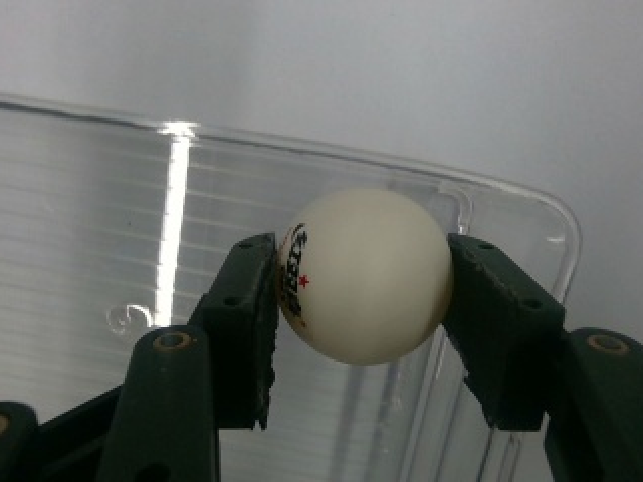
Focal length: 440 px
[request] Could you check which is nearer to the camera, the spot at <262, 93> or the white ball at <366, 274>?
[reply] the white ball at <366, 274>
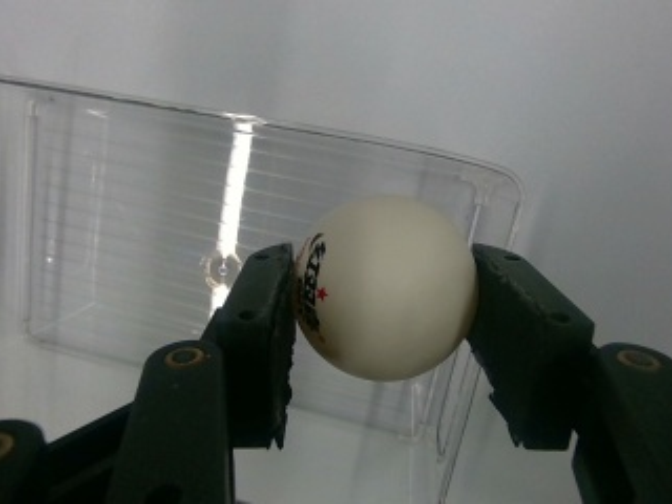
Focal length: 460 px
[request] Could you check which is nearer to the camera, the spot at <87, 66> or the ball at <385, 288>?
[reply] the ball at <385, 288>
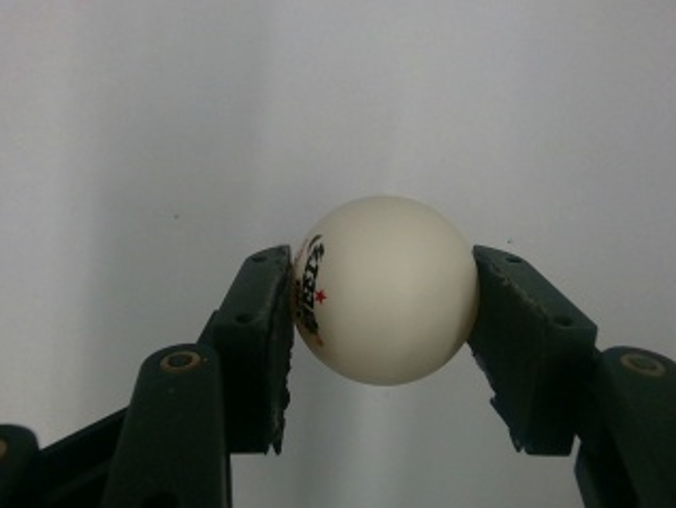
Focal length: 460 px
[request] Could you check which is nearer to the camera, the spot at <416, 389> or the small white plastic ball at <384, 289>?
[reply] the small white plastic ball at <384, 289>
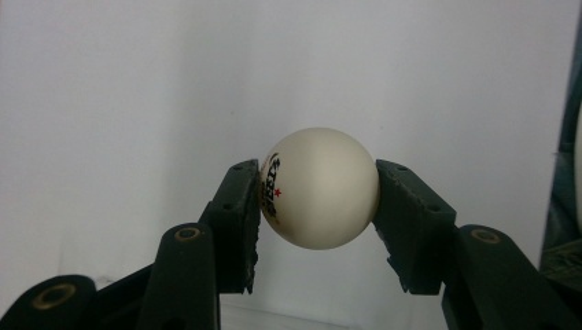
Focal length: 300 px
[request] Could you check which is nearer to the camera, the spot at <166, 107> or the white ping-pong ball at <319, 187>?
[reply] the white ping-pong ball at <319, 187>
